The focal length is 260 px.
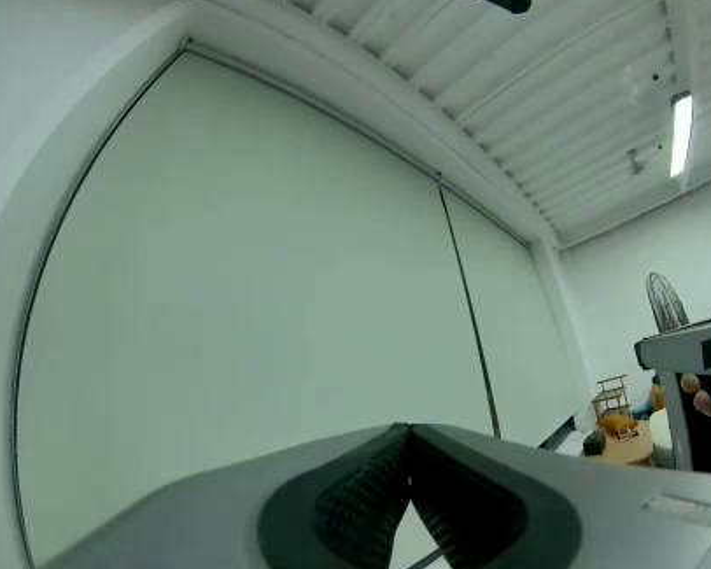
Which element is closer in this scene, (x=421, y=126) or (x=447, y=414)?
(x=447, y=414)

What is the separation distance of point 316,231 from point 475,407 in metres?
1.054

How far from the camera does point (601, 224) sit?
2.625m

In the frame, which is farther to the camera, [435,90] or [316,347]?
[435,90]

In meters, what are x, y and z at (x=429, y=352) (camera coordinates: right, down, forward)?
(0.311, 0.291, 1.063)

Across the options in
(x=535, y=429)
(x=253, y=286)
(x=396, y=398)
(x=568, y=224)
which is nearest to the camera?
(x=253, y=286)

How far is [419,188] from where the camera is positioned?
159.2 cm

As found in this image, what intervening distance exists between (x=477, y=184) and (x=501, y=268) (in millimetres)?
722

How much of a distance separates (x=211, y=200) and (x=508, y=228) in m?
2.662

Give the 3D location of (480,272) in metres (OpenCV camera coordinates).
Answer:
(0.841, -0.090, 1.652)

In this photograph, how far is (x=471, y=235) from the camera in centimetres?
179.6

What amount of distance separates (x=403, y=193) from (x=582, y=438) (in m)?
2.641

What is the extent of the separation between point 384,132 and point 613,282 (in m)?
3.611

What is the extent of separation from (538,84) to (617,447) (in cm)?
262.5

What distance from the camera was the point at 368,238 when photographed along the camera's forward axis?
3.674 ft

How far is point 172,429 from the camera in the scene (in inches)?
19.71

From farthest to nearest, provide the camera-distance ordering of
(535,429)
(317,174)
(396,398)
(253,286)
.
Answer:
(535,429)
(317,174)
(396,398)
(253,286)

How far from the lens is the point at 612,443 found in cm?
113.8

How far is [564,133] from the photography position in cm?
165.9

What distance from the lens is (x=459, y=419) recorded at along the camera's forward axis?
3.302ft

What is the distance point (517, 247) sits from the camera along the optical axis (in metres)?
2.429

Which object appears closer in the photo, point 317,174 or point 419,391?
point 419,391

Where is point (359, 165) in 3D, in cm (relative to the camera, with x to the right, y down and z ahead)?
(1.0, -61.0, 130.3)
